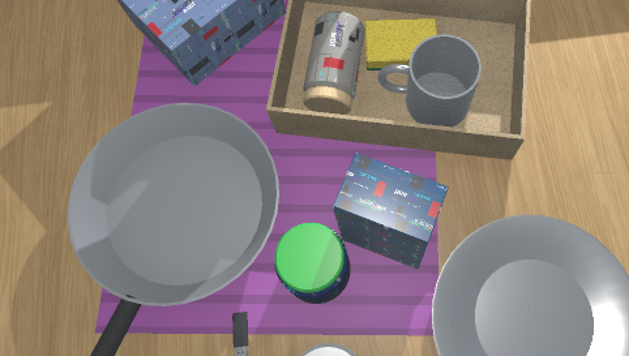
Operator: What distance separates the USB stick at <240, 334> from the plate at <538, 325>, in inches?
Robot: Roughly 13.2 in.
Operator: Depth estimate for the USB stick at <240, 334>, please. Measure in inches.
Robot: 28.4 in, roughly.
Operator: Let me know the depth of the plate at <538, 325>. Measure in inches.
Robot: Maybe 27.2 in.
